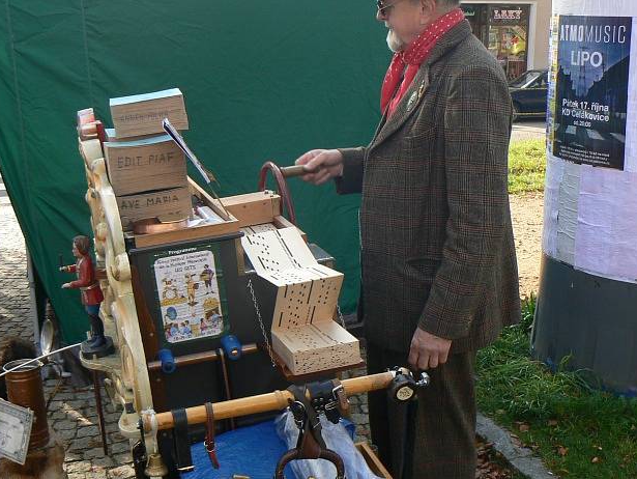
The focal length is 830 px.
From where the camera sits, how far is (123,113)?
2.81 metres

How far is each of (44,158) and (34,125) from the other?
0.19 metres

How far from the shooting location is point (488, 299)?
2826 millimetres

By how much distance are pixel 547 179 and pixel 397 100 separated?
2.31m

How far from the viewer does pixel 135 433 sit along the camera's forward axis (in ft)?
7.73

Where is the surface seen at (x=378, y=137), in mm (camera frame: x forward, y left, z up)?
(2847, -203, 346)

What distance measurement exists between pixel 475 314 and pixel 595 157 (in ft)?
6.75

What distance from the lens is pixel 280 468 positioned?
210cm

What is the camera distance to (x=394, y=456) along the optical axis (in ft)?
10.2

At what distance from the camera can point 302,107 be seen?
5574mm

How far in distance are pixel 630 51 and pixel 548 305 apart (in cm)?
152

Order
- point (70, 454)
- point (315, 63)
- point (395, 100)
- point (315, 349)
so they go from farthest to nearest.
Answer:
point (315, 63)
point (70, 454)
point (395, 100)
point (315, 349)

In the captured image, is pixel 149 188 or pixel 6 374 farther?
pixel 6 374

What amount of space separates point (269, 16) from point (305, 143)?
2.82 ft

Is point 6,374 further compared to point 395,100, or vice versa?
point 6,374

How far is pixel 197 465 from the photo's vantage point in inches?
97.1

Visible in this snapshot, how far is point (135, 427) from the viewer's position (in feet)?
7.85

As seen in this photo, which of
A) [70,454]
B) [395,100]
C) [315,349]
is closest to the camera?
[315,349]

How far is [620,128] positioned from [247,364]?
8.51 ft

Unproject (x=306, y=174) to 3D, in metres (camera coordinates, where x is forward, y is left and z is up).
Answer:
(3.36, 0.05, 0.26)

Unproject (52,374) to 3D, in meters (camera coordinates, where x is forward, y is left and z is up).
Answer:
(5.36, 1.73, -0.88)

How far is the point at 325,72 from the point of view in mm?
5586
